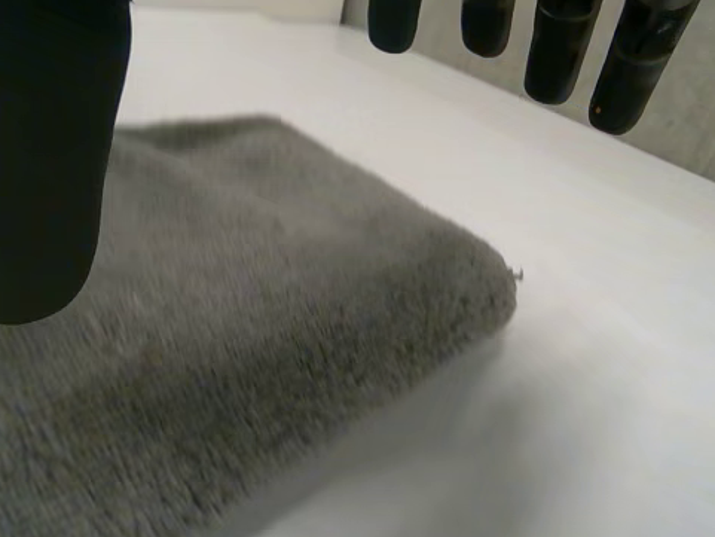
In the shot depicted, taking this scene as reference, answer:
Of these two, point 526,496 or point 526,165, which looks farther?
point 526,165

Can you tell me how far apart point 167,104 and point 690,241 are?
1.309 ft

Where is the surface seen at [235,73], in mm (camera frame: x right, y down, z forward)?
(-111, -178, 536)

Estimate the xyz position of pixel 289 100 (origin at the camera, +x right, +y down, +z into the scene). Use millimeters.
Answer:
(-58, -143, 498)

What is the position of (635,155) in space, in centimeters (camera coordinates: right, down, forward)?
(29.5, -12.0, 61.1)

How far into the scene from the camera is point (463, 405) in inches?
8.92

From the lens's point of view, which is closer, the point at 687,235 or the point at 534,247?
the point at 534,247

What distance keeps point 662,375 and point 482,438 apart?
0.369 ft

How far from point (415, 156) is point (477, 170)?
0.165ft

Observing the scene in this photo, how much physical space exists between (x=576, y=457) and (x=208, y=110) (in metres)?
0.347

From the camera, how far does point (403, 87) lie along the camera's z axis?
0.631 meters

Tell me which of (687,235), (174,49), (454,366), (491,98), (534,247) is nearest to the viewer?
(454,366)

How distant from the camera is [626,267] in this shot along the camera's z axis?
0.361 meters

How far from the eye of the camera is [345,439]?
0.654 ft

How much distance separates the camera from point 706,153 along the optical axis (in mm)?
592

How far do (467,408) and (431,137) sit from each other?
321 mm

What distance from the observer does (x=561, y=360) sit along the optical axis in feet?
0.865

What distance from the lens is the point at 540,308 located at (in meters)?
0.298

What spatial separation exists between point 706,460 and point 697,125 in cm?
47.8

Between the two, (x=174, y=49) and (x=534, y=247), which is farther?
(x=174, y=49)

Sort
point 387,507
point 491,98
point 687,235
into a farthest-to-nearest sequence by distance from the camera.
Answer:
1. point 491,98
2. point 687,235
3. point 387,507

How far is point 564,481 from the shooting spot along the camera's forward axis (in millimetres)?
205

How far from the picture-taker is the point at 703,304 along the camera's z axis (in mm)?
342
